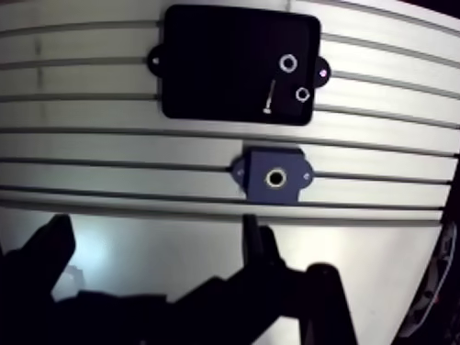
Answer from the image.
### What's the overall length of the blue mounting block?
11.8 centimetres

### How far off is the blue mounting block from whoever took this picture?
48.0 centimetres

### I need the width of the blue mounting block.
7.9 centimetres

